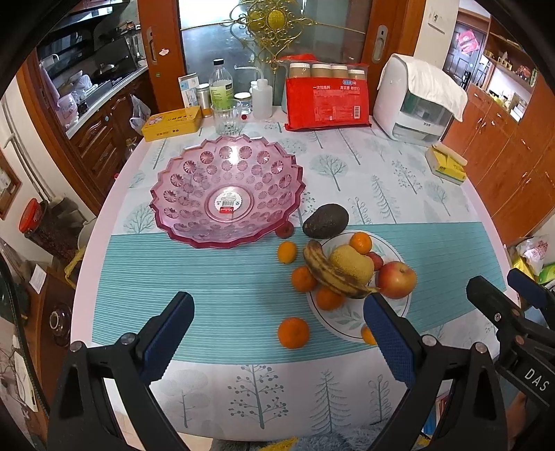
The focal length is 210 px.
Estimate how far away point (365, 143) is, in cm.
55.7
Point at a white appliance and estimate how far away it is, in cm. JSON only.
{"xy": [413, 119], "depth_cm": 49.0}
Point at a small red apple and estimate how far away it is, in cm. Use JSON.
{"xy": [395, 281], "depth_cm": 28.7}
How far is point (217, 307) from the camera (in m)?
0.31
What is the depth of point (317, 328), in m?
0.30
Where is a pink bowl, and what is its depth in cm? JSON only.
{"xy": [228, 191], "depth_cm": 42.7}
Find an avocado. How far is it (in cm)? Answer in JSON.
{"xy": [328, 221], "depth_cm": 34.6}
